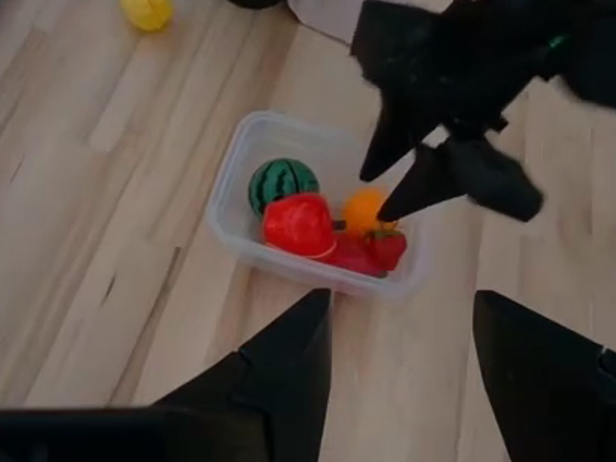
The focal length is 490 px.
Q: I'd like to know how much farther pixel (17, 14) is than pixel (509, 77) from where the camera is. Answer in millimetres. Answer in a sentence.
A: Subtracting the depth of pixel (509, 77) from that of pixel (17, 14) gives 226mm.
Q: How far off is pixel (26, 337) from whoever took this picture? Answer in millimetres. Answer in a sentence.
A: The camera is separated from pixel (26, 337) by 394mm.
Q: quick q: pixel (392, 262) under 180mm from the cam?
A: no
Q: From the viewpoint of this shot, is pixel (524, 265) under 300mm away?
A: no
